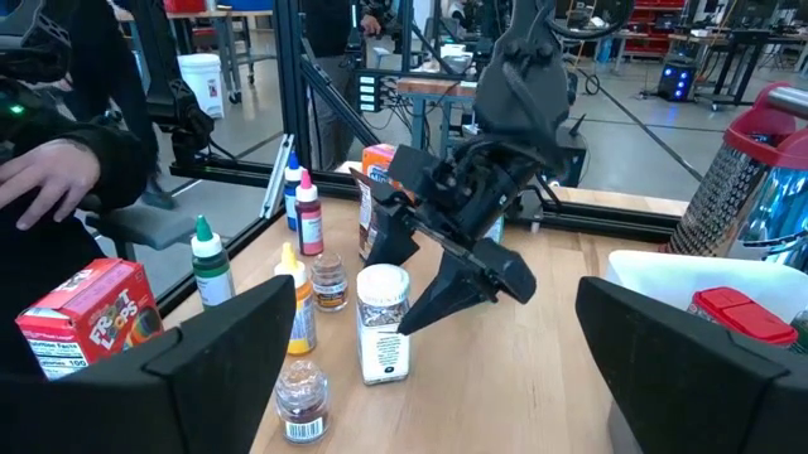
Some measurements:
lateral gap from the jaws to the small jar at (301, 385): left 8.7cm
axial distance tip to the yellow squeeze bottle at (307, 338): 24.0cm
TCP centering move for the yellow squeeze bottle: left 10.4cm, down 19.0cm
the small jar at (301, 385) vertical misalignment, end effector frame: down 16.5cm
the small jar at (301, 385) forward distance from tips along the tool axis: 14.9cm
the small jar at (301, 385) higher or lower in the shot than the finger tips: lower
